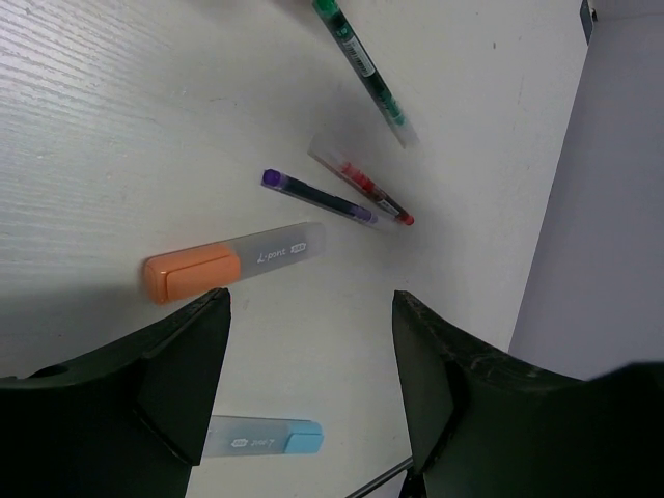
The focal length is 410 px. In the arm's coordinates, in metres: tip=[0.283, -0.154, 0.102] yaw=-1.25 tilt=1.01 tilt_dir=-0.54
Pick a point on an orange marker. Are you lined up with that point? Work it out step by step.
Orange marker: pixel (176, 275)
Spot straight below the gripper: (189, 256)
Gap right in the image ≈ -0.009 m
Gap up in the image ≈ -0.007 m
Image right, in the arm's axes = (cos(yaw), sin(yaw)) = (cos(-1.25), sin(-1.25)) = (0.315, -0.949)
Image up, in the arm's axes = (-sin(yaw), cos(yaw)) = (0.949, 0.315)
Move = gap right × image right + gap up × image up = -0.009 × (0.315, -0.949) + (-0.007) × (0.949, 0.315) = (-0.009, 0.006) m
Goal = tip + move = (0.283, -0.154) + (-0.009, 0.006) = (0.274, -0.148) m
Length of the move = √((-0.009)² + 0.006²) = 0.011 m
Lined up (within 0.02 m)? 0.011 < 0.02, so yes
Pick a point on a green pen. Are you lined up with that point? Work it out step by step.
Green pen: pixel (395, 123)
Spot straight below the gripper: (189, 256)
Gap right in the image ≈ 0.186 m
Gap up in the image ≈ 0.062 m
Image right, in the arm's axes = (cos(yaw), sin(yaw)) = (cos(-1.25), sin(-1.25)) = (0.315, -0.949)
Image up, in the arm's axes = (-sin(yaw), cos(yaw)) = (0.949, 0.315)
Move = gap right × image right + gap up × image up = 0.186 × (0.315, -0.949) + 0.062 × (0.949, 0.315) = (0.117, -0.157) m
Goal = tip + move = (0.283, -0.154) + (0.117, -0.157) = (0.400, -0.311) m
Length of the move = √(0.117² + (-0.157)²) = 0.196 m
Lined up (within 0.02 m)? 0.196 ≥ 0.02, so no
